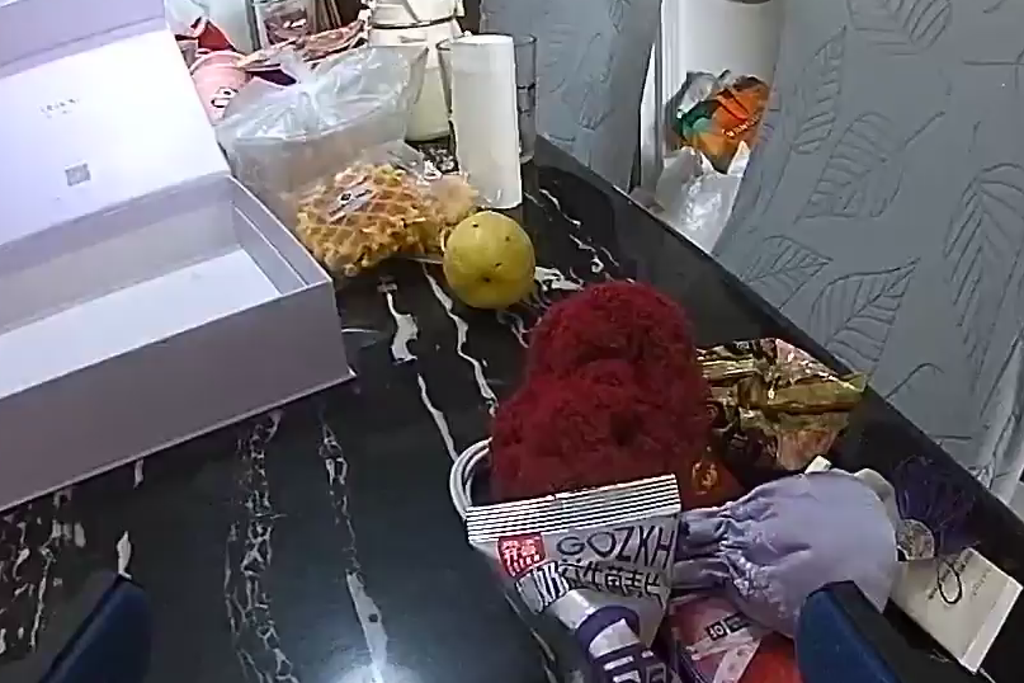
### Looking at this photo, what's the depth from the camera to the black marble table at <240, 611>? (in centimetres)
28.1 cm.

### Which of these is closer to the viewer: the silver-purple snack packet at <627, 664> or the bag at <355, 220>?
The silver-purple snack packet.

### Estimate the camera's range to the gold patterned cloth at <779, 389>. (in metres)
0.294 m.

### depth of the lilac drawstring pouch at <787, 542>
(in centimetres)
23.1 cm.

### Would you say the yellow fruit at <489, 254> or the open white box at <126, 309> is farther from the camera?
The open white box.

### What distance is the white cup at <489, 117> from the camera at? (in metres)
0.553 m.

